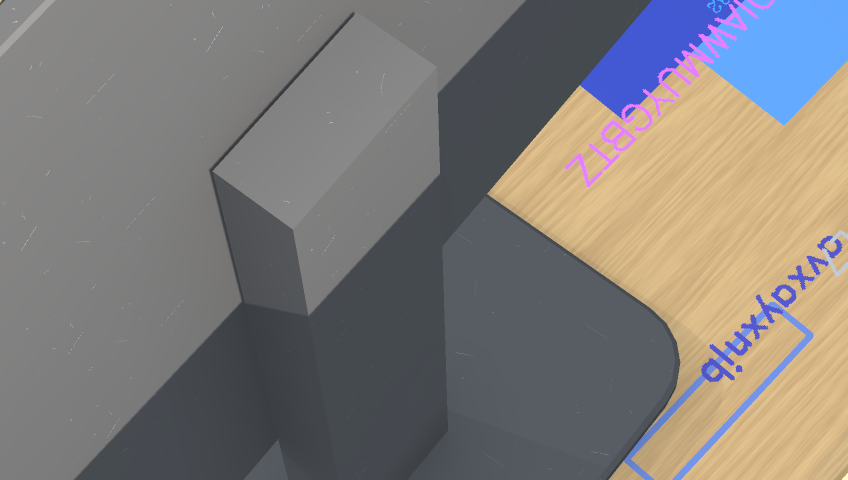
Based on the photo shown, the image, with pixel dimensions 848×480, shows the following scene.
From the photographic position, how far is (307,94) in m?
0.541

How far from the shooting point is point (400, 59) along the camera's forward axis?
54.4 cm

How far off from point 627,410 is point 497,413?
0.046 metres

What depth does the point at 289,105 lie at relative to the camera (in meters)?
0.540

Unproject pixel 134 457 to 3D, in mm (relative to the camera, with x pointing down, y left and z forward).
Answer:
(60, 80, 613)

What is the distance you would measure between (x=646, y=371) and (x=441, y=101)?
0.185 metres

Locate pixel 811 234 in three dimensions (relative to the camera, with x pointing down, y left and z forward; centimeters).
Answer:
(-0.2, -14.4, 82.9)

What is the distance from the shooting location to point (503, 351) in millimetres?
801

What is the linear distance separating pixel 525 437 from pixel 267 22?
1.017 ft

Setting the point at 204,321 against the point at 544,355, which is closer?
the point at 204,321

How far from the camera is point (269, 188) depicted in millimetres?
531

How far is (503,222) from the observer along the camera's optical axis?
822 mm

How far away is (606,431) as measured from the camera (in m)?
0.788

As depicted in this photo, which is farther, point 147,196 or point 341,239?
point 341,239

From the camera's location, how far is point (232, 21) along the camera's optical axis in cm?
49.5

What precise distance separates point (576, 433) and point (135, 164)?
0.326m

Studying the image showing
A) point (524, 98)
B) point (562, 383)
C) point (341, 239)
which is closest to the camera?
point (341, 239)

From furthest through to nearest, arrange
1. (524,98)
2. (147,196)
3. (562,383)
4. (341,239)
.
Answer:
(562,383), (524,98), (341,239), (147,196)

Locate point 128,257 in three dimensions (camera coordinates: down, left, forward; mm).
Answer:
(4, 70, 525)

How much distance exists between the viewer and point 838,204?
2.734 ft

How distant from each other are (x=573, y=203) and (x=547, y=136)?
1.17 inches

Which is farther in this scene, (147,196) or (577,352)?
(577,352)

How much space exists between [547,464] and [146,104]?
0.336m
